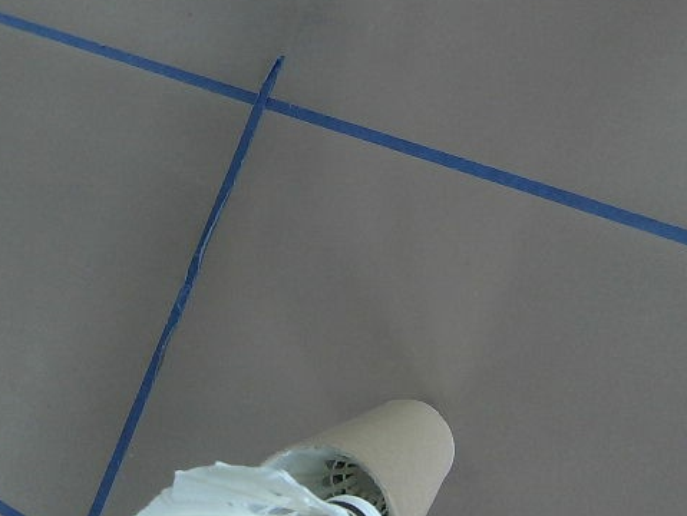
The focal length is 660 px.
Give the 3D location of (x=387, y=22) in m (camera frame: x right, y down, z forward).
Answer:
(0.033, -0.177, 0.499)

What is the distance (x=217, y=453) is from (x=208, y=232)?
0.545 feet

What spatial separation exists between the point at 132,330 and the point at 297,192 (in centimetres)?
17.0

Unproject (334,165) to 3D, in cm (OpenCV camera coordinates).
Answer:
(-0.6, -6.8, 49.1)

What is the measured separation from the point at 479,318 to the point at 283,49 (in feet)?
0.841

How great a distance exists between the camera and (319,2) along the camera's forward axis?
0.516 meters

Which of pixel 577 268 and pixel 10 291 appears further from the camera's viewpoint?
pixel 10 291

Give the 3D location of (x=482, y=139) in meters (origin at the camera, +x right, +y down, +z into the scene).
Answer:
(0.097, -0.083, 0.467)

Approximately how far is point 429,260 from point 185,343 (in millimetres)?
195

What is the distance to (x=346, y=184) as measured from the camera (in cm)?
48.7

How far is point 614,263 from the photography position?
430mm

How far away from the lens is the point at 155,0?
554mm

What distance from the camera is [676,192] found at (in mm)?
427

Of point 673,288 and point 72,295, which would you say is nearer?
point 673,288

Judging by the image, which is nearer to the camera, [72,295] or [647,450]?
[647,450]

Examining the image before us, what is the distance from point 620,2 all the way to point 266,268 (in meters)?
0.309

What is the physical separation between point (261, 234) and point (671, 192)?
0.923 ft

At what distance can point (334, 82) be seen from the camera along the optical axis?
502 millimetres

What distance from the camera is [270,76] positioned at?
0.511 meters

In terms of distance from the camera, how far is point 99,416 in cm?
50.9

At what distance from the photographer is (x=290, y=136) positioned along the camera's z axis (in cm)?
50.3
